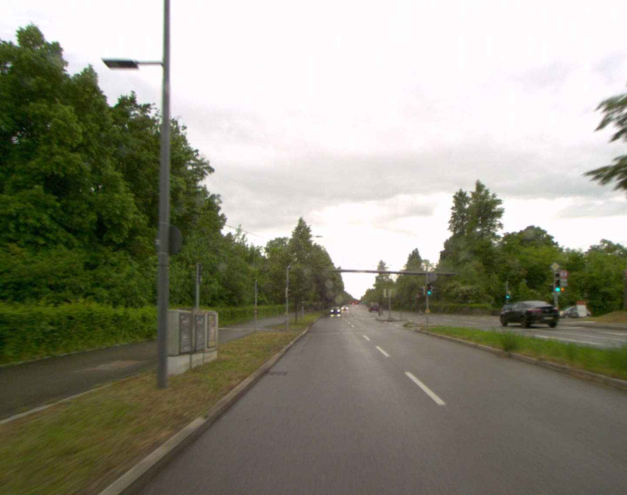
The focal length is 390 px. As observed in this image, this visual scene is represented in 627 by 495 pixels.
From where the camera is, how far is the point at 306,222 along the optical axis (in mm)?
35361

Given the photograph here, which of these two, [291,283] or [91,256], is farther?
[291,283]

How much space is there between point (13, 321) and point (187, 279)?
15.2 metres

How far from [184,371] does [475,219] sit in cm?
5924

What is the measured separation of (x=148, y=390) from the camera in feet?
25.0

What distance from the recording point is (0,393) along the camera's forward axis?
288 inches

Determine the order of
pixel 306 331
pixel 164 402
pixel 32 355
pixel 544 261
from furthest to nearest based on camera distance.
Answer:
pixel 544 261, pixel 306 331, pixel 32 355, pixel 164 402

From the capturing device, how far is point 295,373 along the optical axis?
9.84 meters

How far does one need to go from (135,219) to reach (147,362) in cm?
1228

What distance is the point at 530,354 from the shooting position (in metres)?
10.2

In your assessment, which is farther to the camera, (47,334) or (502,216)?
(502,216)

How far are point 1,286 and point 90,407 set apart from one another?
12.7 meters

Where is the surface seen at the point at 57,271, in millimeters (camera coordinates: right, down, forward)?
(-10410, 1140, 17161)

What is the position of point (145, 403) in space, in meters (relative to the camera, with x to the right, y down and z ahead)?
(-2.83, 2.65, 6.59)

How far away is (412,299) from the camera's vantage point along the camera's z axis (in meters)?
72.8

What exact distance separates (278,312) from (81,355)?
43.4 meters

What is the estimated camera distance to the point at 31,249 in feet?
59.4

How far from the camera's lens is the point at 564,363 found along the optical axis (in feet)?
29.5

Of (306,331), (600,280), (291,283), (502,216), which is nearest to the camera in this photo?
(306,331)

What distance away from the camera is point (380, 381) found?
8391 millimetres

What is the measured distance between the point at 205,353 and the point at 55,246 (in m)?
12.9

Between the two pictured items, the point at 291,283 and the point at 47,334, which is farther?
the point at 291,283

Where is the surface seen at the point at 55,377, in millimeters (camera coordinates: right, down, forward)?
(-5701, 2943, 8924)
